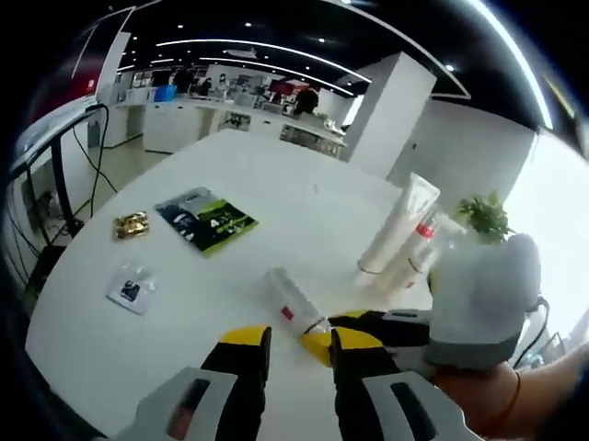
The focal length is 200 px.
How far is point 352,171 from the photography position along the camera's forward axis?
901 millimetres

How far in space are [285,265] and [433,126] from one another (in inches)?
136.41

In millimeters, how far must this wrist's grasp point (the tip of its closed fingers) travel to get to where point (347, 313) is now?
95

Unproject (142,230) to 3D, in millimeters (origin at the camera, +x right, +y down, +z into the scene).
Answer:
(-239, -12, 217)

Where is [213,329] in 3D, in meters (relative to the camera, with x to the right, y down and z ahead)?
(-0.091, 0.094, 0.169)

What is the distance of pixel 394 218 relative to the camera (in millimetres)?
226

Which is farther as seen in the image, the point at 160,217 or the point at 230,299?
the point at 160,217

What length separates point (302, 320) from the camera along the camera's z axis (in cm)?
18.9

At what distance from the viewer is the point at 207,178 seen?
389 mm

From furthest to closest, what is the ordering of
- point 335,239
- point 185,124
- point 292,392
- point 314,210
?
point 185,124 > point 314,210 > point 335,239 > point 292,392

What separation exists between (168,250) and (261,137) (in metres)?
0.829

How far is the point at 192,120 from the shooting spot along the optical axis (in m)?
1.898

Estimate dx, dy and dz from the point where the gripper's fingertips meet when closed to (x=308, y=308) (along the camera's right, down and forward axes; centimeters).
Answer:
(0.9, 2.5, 7.4)

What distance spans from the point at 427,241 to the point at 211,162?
52.9 cm

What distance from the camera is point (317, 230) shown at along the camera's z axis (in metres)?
0.378

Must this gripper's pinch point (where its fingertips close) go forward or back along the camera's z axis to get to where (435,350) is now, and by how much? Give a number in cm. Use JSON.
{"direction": "back", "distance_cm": 4.6}

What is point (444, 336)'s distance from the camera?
7.4 cm

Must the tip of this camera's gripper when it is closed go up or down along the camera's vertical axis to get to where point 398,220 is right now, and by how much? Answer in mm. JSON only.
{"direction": "up", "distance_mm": 73}

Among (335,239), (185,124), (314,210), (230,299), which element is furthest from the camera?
(185,124)

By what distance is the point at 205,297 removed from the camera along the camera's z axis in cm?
19.3

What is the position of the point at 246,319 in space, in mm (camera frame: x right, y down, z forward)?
(-61, 89, 193)

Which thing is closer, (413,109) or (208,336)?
(208,336)

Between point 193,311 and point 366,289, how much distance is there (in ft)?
0.823

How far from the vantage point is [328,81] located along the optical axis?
3728 mm

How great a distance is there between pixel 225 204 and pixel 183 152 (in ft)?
1.054

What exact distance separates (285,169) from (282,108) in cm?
314.7

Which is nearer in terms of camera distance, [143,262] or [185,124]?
[143,262]
